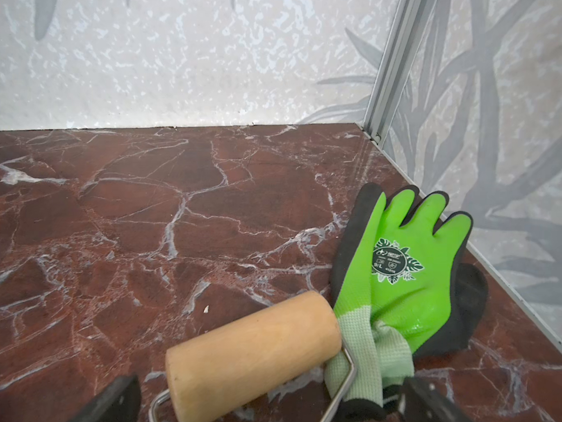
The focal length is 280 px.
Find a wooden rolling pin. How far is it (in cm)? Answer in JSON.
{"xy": [226, 366], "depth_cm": 14.1}
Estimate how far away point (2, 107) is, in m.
0.36
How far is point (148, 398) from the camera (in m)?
0.16
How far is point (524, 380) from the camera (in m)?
0.18
